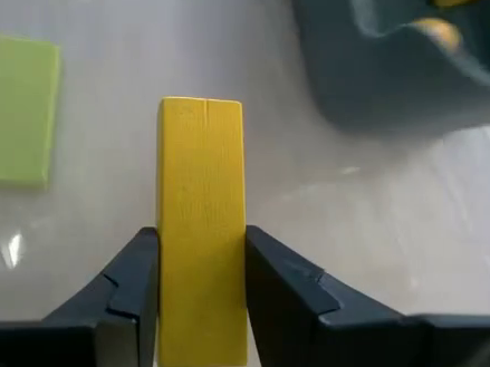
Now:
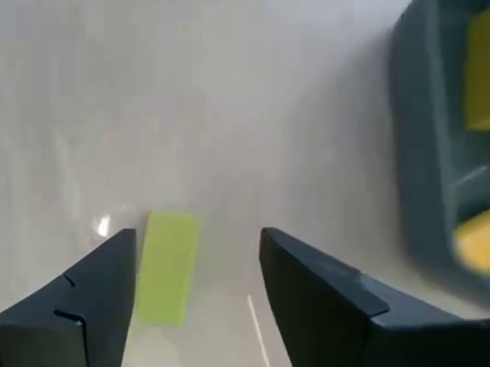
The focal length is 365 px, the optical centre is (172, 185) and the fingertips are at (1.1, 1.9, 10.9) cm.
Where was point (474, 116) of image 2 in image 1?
out of view
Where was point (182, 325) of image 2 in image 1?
[48, 190]
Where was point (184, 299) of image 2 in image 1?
[46, 158]
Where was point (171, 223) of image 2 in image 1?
[22, 52]
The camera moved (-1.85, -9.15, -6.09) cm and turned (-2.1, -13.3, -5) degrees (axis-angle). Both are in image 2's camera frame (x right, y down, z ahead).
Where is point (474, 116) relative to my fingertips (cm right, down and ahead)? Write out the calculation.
In image 1: out of view, so can't triangulate
Depth ≈ 21.7 cm
Right of the camera ≈ 18.2 cm
Down from the camera ≈ -4.2 cm
Offset = (right, down, depth) − fingertips = (18.2, -4.2, 21.7) − (1.1, 1.9, 10.9) = (17.1, -6.1, 10.8) cm
Would the fingertips close on that exact spot? no
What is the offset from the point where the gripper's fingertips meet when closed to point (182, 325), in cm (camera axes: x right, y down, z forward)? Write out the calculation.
In image 1: (48, 190)
Lens distortion: small
Without the rotation = (48, 190) rotated by (2.1, 13.3, 5) degrees = (138, 170)
Disparity in y = 170 − 325 = -155 px
Pixels from centre = 170 − 185 = -15 px
Depth = (focal length × move down − pixels from centre × move ahead) ÷ disparity = (365 × (-9.15) − (-15) × (-6.09)) ÷ (-155) = (-3339.75 − 91.35) ÷ (-155) = -3431.1 ÷ (-155) = 22.1 cm
Right of the camera = (x − centre x) × depth ÷ focal length = (182 − 172) × 22.1 ÷ 365 = 0.6 cm
Down from the camera = (y − centre y) × depth ÷ focal length = (325 − 185) × 22.1 ÷ 365 = 8.5 cm
Offset = (right, down, depth) − fingertips = (0.6, 8.5, 22.1) − (1.1, 1.9, 10.9) = (-0.5, 6.6, 11.2) cm
Would the fingertips close on that exact spot? no
